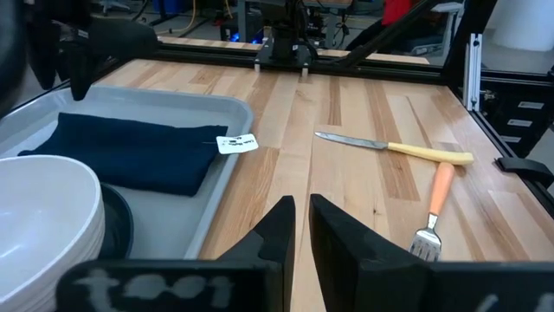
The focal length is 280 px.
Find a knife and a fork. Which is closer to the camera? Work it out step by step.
Knife: pixel (441, 156), depth ≈ 38.3 cm
Fork: pixel (426, 243), depth ≈ 27.2 cm
Depths: 27.2 < 38.3
Closer: fork
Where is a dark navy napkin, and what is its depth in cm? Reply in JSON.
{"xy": [143, 156], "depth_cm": 35.4}
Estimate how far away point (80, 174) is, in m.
0.229
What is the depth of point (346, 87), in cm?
57.3
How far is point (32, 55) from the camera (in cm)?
28.2
